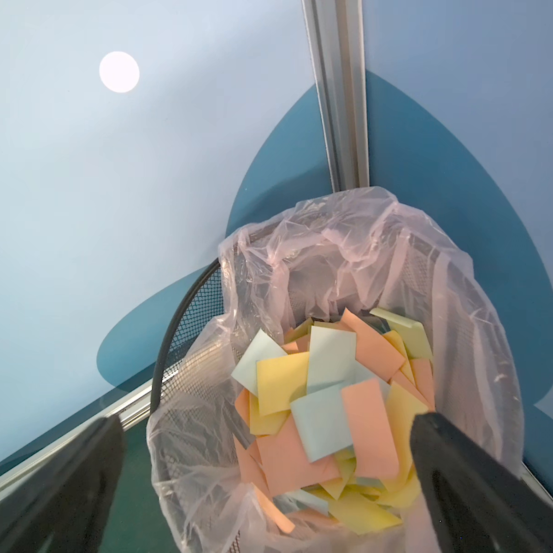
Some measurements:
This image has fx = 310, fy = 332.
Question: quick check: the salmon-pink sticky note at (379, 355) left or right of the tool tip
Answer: Right

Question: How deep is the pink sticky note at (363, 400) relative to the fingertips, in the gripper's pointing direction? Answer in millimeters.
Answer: About 145 millimeters

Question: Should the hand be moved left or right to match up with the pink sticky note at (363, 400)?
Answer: Right

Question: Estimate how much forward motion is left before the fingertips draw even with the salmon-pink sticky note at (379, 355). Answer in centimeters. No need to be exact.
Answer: About 19 centimeters

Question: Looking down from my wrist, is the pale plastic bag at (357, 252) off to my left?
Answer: Nope

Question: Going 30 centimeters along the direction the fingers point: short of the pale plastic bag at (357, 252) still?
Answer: Nope

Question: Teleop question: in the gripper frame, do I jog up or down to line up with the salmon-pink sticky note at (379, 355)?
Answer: Down

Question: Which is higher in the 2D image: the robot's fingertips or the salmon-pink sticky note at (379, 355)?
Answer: The salmon-pink sticky note at (379, 355)

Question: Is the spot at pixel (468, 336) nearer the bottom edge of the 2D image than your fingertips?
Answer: Nope

